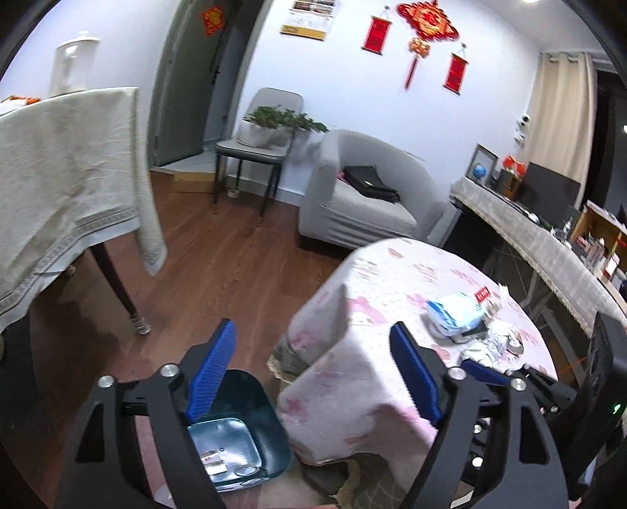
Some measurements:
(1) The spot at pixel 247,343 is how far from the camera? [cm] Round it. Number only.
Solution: 76
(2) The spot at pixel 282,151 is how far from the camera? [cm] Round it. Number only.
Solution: 130
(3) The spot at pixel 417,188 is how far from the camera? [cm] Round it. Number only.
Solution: 123
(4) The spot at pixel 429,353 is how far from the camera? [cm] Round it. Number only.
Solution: 9
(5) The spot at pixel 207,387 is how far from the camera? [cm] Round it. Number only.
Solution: 8
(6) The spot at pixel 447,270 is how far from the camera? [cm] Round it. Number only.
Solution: 43
